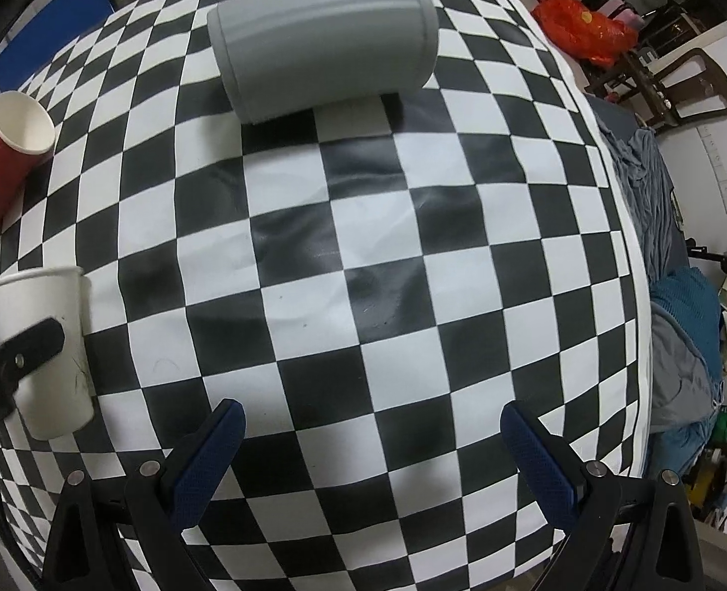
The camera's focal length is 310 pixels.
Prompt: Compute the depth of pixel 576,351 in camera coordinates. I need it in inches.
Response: 7.0 in

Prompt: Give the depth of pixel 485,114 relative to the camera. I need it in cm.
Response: 17.7 cm

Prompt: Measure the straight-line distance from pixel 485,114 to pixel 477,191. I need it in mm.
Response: 66 mm

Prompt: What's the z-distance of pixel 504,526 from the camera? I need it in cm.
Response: 16.5 cm

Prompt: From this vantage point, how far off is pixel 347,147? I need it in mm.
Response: 162 mm

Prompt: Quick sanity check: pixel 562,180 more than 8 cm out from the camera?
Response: yep

